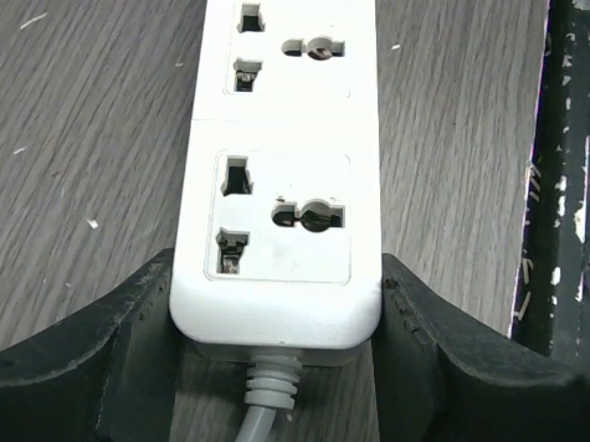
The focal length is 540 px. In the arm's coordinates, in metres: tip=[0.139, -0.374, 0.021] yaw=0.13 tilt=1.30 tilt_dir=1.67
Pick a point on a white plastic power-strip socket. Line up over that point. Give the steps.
White plastic power-strip socket: pixel (277, 256)
Going straight down, the gripper lands at: (273, 265)
Offset right in the picture ~ -0.001 m
Offset up in the picture ~ -0.006 m
Picture right, in the arm's axes = (cos(yaw), sin(yaw)) = (cos(0.13), sin(0.13)) = (0.992, 0.130)
Picture up, in the arm's axes = (-sin(yaw), cos(yaw)) = (-0.130, 0.992)
Move = offset right * picture right + offset up * picture up = -0.001 * (0.992, 0.130) + (-0.006) * (-0.130, 0.992) = (0.000, -0.006) m
New position = tip + move = (0.139, -0.374) + (0.000, -0.006) = (0.139, -0.380) m
Length of the move = sqrt(0.000**2 + (-0.006)**2) = 0.006 m
Already lined up (within 0.02 m)? 0.006 < 0.02, so yes
